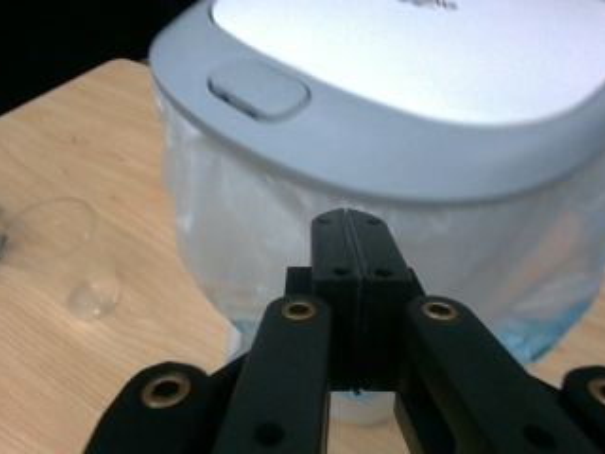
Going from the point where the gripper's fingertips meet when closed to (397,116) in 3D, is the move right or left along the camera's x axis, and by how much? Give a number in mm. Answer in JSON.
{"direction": "right", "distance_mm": 20}

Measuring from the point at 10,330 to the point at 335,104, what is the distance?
371 millimetres

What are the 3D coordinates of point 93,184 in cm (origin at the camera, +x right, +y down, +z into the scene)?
(-24.6, -5.0, 48.3)

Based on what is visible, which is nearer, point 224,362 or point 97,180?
point 224,362

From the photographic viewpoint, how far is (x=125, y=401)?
55 millimetres

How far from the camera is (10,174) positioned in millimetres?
498

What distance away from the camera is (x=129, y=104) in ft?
1.967

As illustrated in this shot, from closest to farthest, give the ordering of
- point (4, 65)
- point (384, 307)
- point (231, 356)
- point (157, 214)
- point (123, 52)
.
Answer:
point (384, 307) < point (231, 356) < point (157, 214) < point (4, 65) < point (123, 52)

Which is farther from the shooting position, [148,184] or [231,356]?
[148,184]

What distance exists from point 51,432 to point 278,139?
0.999 ft

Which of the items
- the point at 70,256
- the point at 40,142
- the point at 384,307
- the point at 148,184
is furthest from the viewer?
the point at 40,142

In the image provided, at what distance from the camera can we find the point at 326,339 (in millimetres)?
64

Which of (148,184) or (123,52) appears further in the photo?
(123,52)

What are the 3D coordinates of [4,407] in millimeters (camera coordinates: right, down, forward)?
(-226, 137, 311)

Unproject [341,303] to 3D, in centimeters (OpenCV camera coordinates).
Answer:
(0.7, 1.5, 7.8)

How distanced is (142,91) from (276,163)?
1.912ft

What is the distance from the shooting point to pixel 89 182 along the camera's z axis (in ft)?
1.592

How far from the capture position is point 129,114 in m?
0.584

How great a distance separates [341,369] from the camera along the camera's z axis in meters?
0.082

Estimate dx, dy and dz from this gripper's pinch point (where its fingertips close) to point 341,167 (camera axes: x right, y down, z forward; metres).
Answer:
(0.002, -0.024, 0.009)

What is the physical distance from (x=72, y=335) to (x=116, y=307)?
1.59 inches

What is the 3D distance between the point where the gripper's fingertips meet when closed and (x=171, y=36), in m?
0.126

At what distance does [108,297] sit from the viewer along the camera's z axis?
0.358 m

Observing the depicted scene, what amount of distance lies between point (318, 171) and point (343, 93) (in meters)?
0.031

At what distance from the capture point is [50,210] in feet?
1.091

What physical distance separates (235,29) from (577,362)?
13.86 inches

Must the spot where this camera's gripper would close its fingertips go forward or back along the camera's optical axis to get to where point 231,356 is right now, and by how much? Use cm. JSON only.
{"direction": "forward", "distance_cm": 22.0}
